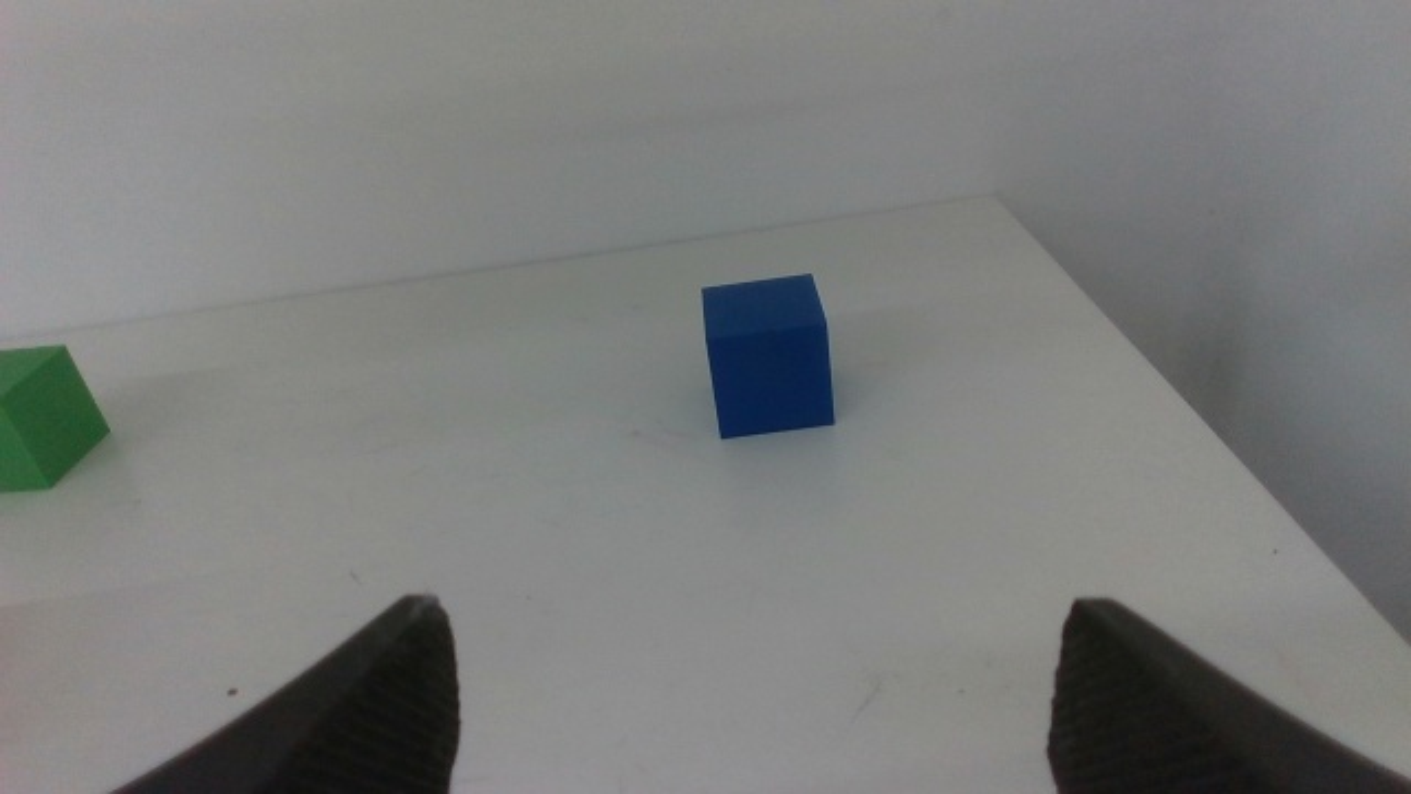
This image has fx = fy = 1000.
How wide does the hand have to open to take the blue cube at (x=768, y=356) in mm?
around 50 millimeters
